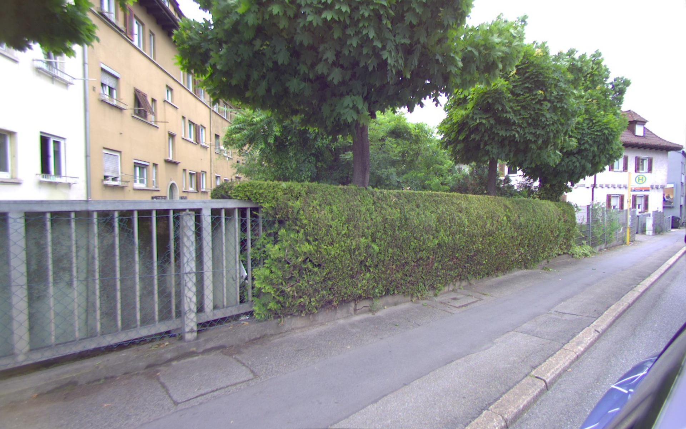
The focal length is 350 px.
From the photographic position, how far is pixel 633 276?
792cm

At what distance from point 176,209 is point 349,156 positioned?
8.87 metres

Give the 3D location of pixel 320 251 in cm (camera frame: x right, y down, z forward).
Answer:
(-20, 43, 387)

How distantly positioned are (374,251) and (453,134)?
4126mm

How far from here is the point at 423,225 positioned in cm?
519

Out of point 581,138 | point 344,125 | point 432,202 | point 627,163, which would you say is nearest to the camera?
point 344,125

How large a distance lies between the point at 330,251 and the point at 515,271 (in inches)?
221

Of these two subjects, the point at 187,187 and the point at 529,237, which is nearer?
the point at 529,237

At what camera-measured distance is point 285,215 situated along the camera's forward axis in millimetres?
3700

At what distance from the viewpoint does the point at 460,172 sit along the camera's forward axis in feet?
41.8

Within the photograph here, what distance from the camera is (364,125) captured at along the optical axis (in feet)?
15.7

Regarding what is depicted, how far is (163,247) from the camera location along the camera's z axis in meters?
3.15

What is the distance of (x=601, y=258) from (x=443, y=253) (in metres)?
8.22

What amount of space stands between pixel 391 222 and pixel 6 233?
378 centimetres

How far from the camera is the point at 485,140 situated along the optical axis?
23.8 feet

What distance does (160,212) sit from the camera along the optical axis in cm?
316

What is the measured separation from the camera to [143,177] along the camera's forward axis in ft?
46.8

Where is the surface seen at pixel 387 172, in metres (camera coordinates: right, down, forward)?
(1.63, -1.19, 11.70)

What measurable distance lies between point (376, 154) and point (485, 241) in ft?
21.2

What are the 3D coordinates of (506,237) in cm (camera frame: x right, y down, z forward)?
(334, 53, 707)

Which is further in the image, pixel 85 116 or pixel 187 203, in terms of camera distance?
pixel 85 116

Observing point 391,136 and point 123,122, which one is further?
point 123,122

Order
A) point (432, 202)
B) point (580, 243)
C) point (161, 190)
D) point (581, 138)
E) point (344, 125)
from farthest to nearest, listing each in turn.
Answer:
point (161, 190), point (580, 243), point (581, 138), point (432, 202), point (344, 125)
